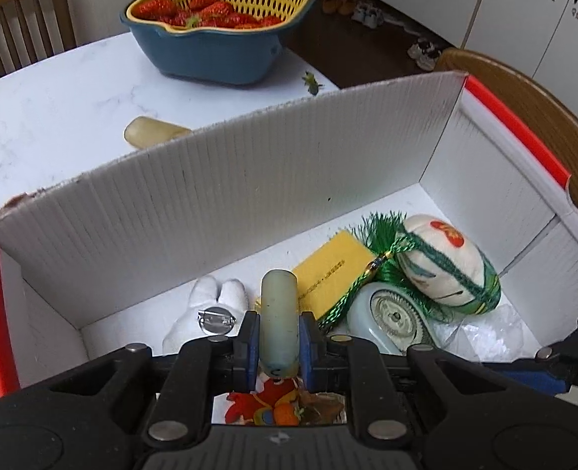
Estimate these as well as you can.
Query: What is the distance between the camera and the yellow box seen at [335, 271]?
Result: It's 20.6 cm away.
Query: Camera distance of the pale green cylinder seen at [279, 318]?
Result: The depth is 15.4 cm.
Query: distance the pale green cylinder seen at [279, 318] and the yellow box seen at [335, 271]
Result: That's roughly 6.2 cm.
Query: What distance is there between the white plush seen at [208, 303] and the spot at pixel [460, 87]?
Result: ~20.6 cm
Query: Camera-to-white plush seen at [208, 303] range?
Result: It's about 19.7 cm away.
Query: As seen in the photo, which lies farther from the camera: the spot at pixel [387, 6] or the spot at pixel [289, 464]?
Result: The spot at pixel [387, 6] is farther.
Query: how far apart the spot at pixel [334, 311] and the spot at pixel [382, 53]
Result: Around 206.5 cm.
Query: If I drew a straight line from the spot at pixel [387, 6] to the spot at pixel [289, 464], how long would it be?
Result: About 254.8 cm.
